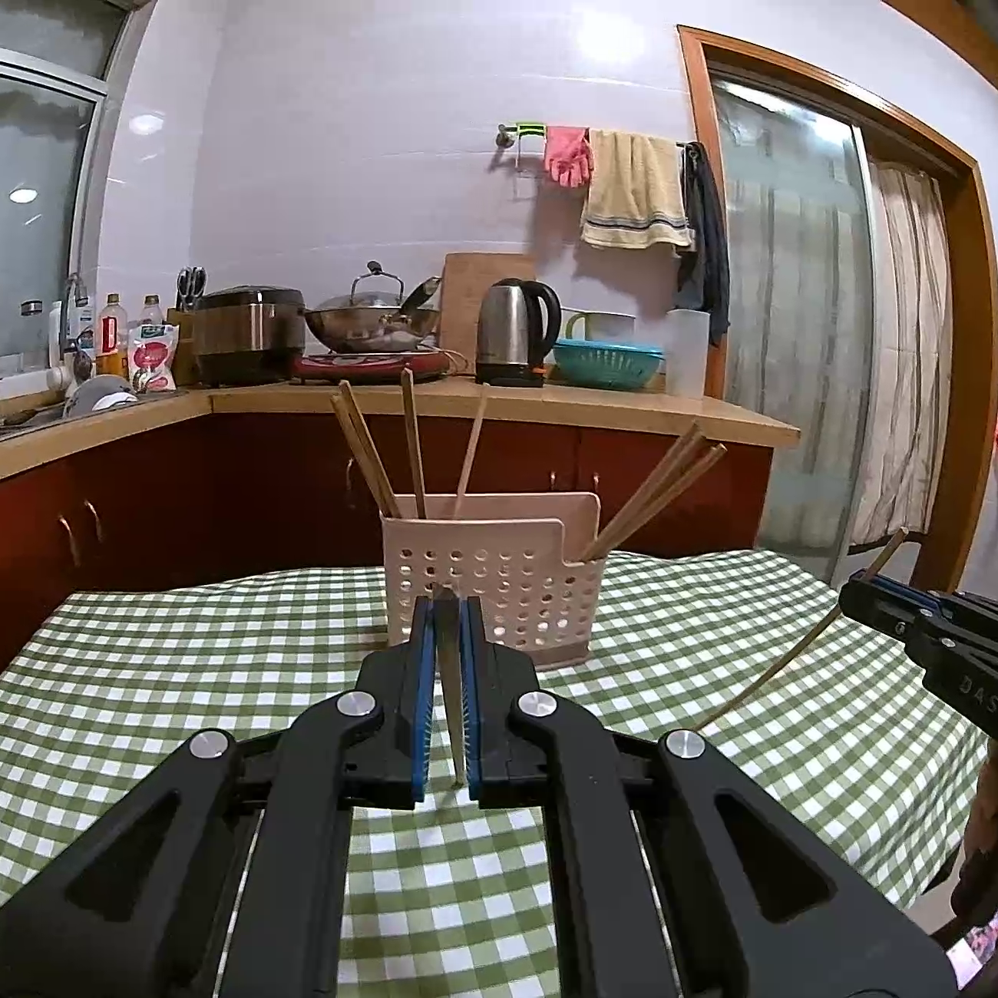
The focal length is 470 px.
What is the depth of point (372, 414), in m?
0.828
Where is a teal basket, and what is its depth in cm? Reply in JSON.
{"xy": [586, 361], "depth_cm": 100.8}
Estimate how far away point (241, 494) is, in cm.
93.5
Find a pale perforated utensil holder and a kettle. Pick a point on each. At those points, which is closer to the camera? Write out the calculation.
Pale perforated utensil holder: at (506, 549), depth ≈ 35.5 cm
Kettle: at (514, 345), depth ≈ 93.9 cm
Compare the depths: 35.5 < 93.9
Answer: pale perforated utensil holder
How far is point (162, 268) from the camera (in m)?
1.255
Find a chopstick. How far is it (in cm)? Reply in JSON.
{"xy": [471, 448], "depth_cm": 39.7}
